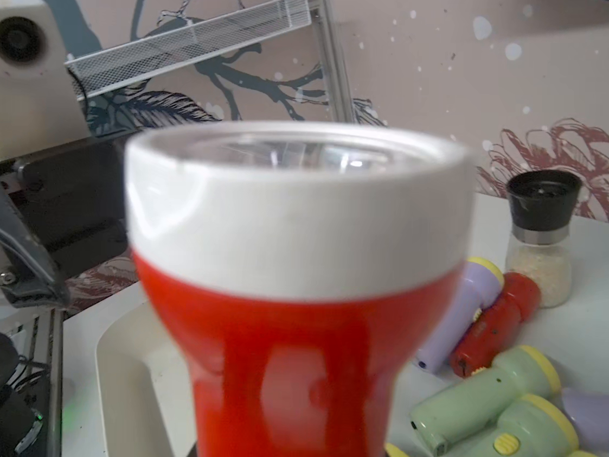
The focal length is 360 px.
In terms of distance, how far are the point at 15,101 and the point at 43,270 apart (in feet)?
0.303

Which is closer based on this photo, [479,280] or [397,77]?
[479,280]

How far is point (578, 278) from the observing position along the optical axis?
437mm

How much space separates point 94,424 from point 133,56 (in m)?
0.545

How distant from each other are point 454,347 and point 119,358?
0.380 m

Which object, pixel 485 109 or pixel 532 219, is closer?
pixel 532 219

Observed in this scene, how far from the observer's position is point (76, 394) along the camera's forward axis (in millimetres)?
476

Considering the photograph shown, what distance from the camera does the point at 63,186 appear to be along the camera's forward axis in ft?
0.665

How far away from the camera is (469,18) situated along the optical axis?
1.959 feet

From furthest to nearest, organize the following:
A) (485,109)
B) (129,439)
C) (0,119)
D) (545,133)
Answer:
(485,109)
(545,133)
(129,439)
(0,119)

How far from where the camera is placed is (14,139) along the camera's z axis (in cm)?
19.5

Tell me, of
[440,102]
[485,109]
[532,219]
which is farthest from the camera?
[440,102]

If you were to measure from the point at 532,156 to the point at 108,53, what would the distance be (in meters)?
0.711

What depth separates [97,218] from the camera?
226 mm

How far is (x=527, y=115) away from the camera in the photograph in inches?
22.93

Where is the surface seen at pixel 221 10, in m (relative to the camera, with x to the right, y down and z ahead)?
(-0.163, -0.395, 0.721)

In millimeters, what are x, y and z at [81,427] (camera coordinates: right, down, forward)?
(-274, 228, 426)

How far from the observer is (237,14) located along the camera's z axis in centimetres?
70.2

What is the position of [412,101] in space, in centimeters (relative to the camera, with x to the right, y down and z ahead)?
(21.3, -23.3, 74.8)

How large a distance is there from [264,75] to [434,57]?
343 millimetres

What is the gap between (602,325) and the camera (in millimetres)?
377

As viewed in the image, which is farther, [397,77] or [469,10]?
[397,77]

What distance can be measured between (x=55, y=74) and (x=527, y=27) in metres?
0.593
